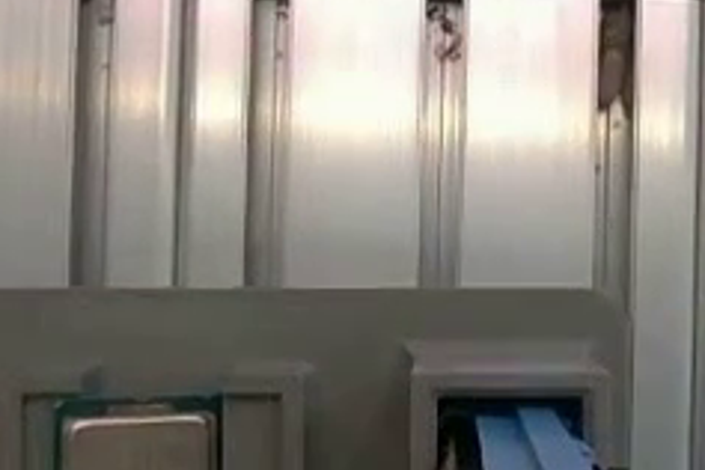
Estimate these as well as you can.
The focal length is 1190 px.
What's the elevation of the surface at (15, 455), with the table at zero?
Around 1.9 centimeters
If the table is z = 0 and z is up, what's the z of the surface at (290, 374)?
Around 1.7 centimeters
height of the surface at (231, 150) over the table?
Around 0.0 centimeters
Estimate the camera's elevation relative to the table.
Around 27.2 centimeters
